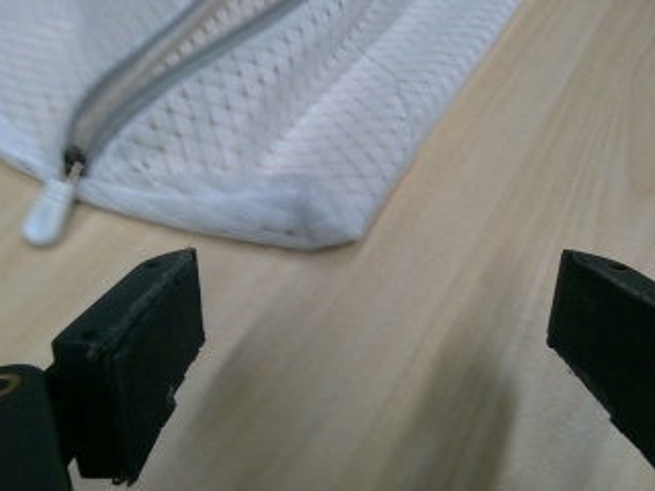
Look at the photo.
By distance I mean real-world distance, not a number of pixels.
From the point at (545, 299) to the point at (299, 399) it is 7.3 centimeters.
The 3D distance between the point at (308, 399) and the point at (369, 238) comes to 4.9 centimeters.
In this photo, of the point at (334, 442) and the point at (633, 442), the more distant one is the point at (334, 442).
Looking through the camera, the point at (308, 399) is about 11.0 centimeters away.
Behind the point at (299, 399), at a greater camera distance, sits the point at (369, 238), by 2.2 centimeters.
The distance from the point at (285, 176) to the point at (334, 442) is 7.8 centimeters.
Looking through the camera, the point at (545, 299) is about 12.3 centimeters away.
